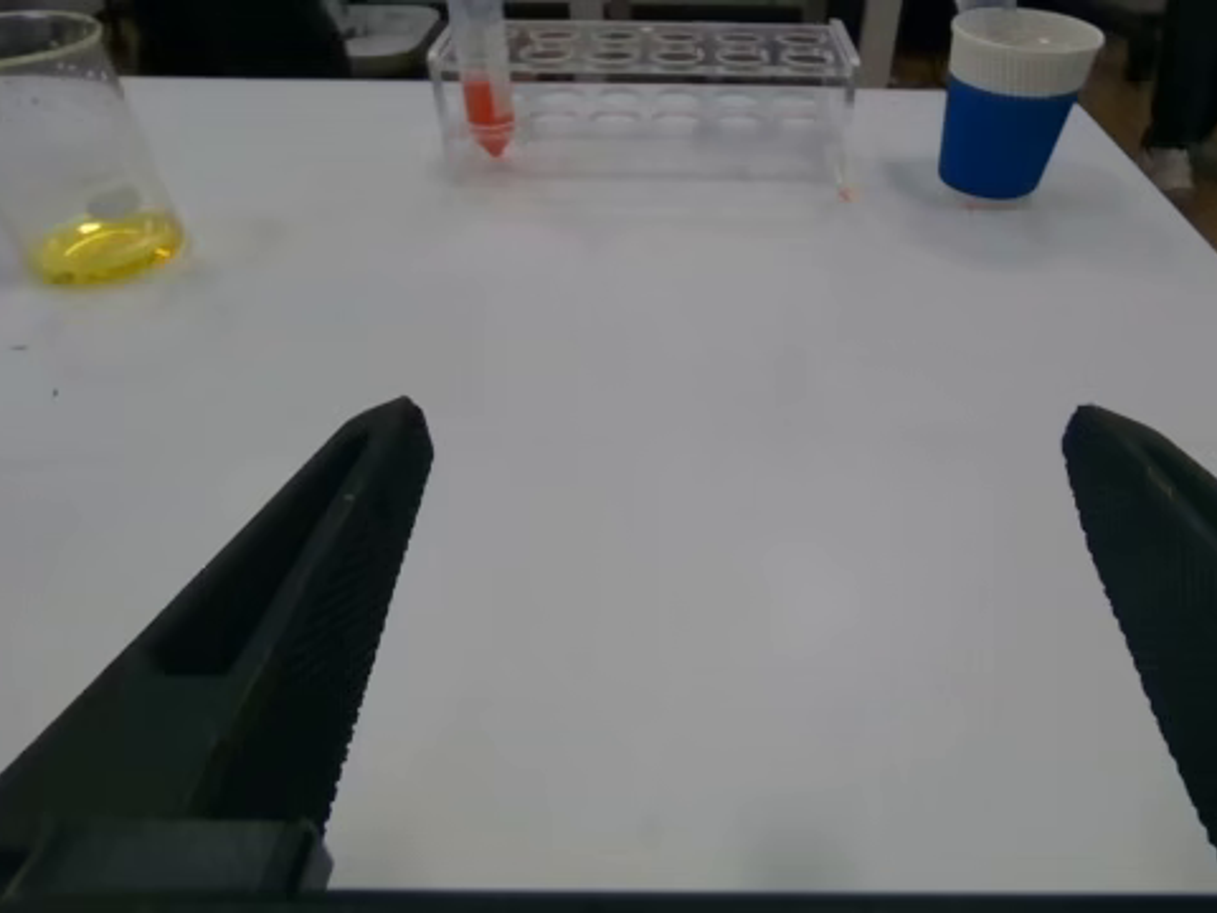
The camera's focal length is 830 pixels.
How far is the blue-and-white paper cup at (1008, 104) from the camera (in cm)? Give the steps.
Actual size: about 6.2 cm
Edges: (949, 98), (1067, 110)
Apparent size = sqrt((1067 - 949)^2 + (110 - 98)^2) = 119 px
Distance from the camera = focal length * actual size / apparent size = 830 * 6.2 / 119 = 43.2 cm
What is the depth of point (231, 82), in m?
0.62
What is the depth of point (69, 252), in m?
0.40
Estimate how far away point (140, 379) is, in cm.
35.9
